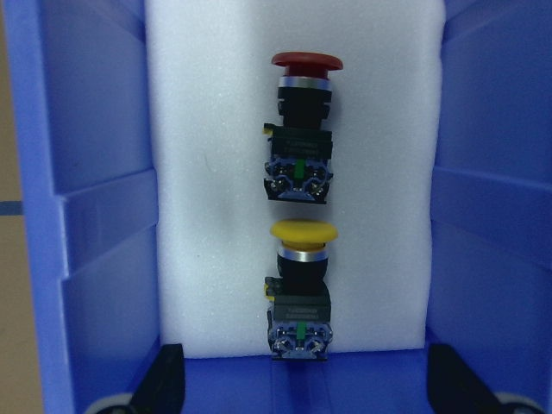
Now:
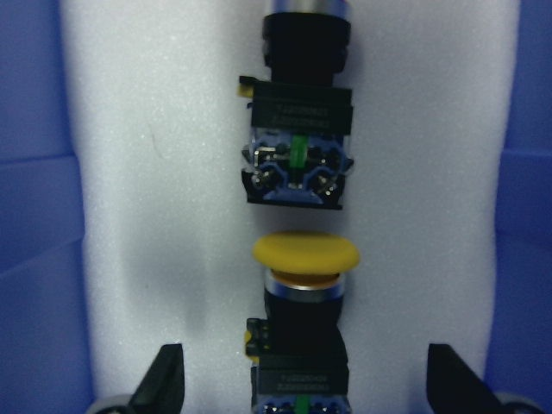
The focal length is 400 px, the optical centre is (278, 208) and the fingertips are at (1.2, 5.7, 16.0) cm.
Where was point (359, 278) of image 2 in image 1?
[339, 251]
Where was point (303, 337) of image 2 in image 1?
[302, 285]
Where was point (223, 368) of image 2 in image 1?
[248, 312]
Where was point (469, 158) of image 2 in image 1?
[411, 172]
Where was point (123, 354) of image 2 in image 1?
[180, 302]
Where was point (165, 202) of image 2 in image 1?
[211, 199]
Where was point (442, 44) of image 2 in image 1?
[392, 98]
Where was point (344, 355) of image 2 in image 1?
[328, 296]
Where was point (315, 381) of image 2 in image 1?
[309, 313]
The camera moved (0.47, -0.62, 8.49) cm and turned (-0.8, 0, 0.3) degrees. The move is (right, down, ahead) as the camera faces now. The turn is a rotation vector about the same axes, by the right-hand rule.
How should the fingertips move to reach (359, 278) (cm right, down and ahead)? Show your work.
In image 1: (339, 251)
Lens distortion: small
Corrected for the turn = (339, 251) rotated by (0.8, 0, -0.3) degrees = (339, 245)
Shift in y = 245 - 278 = -33 px
Pixels from centre = 245 - 208 = 37 px
Depth = (focal length · move down - pixels from centre · move ahead) / shift = (400 · (-0.62) - 37 · 8.49) / (-33) = (-248 - 314.13) / (-33) = -562.13 / (-33) = 17.0 cm
Right of the camera = (x - centre x) · depth / focal length = (359 - 278) · 17.0 / 400 = 3.4 cm
Down from the camera = (y - centre y) · depth / focal length = (278 - 208) · 17.0 / 400 = 3.0 cm
Offset = (right, down, depth) - fingertips = (3.4, 3.0, 17.0) - (1.2, 5.7, 16.0) = (2.2, -2.7, 1.0) cm
Between the fingers? no
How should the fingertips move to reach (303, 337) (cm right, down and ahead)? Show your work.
In image 1: (302, 285)
Lens distortion: small
Corrected for the turn = (302, 285) rotated by (0.8, 0, -0.3) degrees = (302, 279)
Shift in y = 279 - 337 = -58 px
Pixels from centre = 279 - 208 = 71 px
Depth = (focal length · move down - pixels from centre · move ahead) / shift = (400 · (-0.62) - 71 · 8.49) / (-58) = (-248 - 602.79) / (-58) = -850.79 / (-58) = 14.7 cm
Right of the camera = (x - centre x) · depth / focal length = (303 - 278) · 14.7 / 400 = 0.9 cm
Down from the camera = (y - centre y) · depth / focal length = (337 - 208) · 14.7 / 400 = 4.7 cm
Offset = (right, down, depth) - fingertips = (0.9, 4.7, 14.7) - (1.2, 5.7, 16.0) = (-0.3, -1.0, -1.3) cm
Between the fingers? maybe
